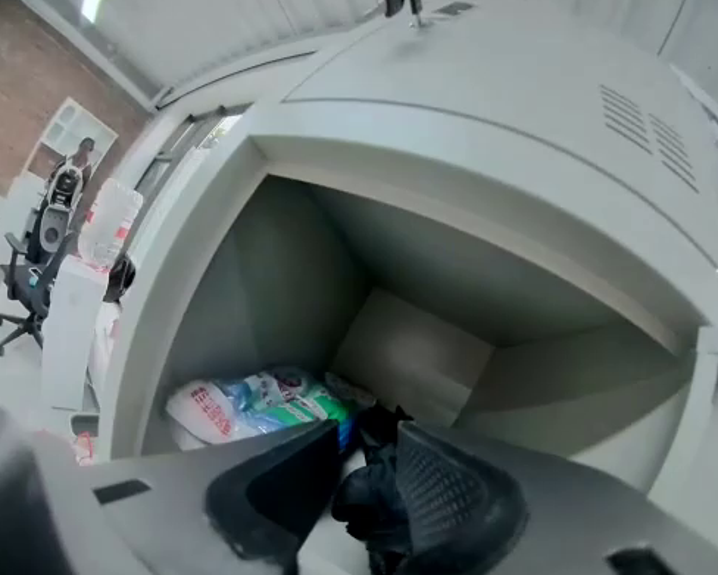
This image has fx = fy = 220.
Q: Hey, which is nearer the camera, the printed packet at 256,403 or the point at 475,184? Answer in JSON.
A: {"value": "point at 475,184"}
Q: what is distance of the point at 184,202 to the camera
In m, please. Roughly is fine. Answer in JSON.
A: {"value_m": 0.11}
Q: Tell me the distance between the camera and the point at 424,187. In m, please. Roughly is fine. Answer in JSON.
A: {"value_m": 0.08}
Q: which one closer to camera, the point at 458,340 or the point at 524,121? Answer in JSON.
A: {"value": "point at 524,121"}
